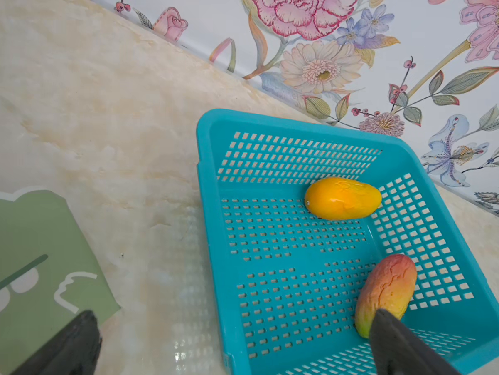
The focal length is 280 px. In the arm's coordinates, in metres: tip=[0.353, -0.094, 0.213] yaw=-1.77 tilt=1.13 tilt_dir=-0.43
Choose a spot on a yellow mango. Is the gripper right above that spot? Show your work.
Yellow mango: pixel (340, 198)
Spot straight below the gripper: (135, 359)
Gap right in the image ≈ 0.222 m
Gap up in the image ≈ 0.170 m
Image right, in the arm's axes = (cos(yaw), sin(yaw)) = (cos(-1.77), sin(-1.77)) = (-0.198, -0.980)
Image up, in the arm's axes = (-sin(yaw), cos(yaw)) = (0.980, -0.198)
Move = gap right * image right + gap up * image up = 0.222 * (-0.198, -0.980) + 0.170 * (0.980, -0.198) = (0.123, -0.251) m
Goal = tip + move = (0.353, -0.094) + (0.123, -0.251) = (0.476, -0.345) m
Distance to move = sqrt(0.123^2 + (-0.251)^2) = 0.280 m
Lined up (within 0.02 m)? 0.280 >= 0.02, so no
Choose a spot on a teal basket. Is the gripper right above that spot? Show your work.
Teal basket: pixel (293, 262)
Spot straight below the gripper: (135, 359)
Gap right in the image ≈ 0.174 m
Gap up in the image ≈ 0.099 m
Image right, in the arm's axes = (cos(yaw), sin(yaw)) = (cos(-1.77), sin(-1.77)) = (-0.198, -0.980)
Image up, in the arm's axes = (-sin(yaw), cos(yaw)) = (0.980, -0.198)
Move = gap right * image right + gap up * image up = 0.174 * (-0.198, -0.980) + 0.099 * (0.980, -0.198) = (0.063, -0.190) m
Goal = tip + move = (0.353, -0.094) + (0.063, -0.190) = (0.416, -0.284) m
Distance to move = sqrt(0.063^2 + (-0.190)^2) = 0.200 m
Lined up (within 0.02 m)? 0.200 >= 0.02, so no
